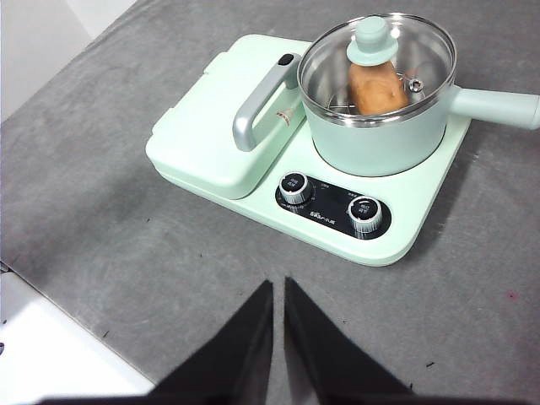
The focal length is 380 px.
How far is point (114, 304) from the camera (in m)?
0.479
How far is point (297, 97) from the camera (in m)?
0.473
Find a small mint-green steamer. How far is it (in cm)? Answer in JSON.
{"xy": [379, 139], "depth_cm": 36.8}
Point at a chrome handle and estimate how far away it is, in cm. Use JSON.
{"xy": [257, 105], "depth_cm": 42.7}
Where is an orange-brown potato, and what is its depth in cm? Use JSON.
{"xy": [377, 89], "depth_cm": 38.0}
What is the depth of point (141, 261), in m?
0.504
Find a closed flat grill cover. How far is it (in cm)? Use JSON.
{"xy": [219, 127], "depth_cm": 47.4}
